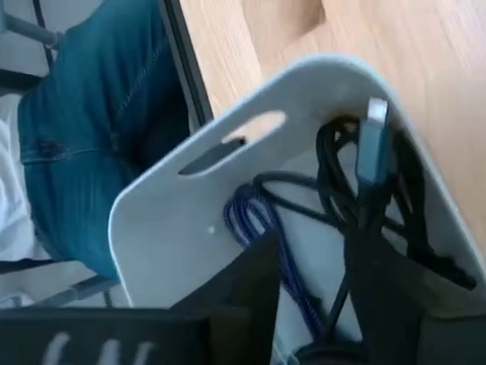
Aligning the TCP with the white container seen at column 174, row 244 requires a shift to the left.
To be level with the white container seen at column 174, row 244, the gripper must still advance 2.0 in.
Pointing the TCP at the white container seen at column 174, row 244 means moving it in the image down.
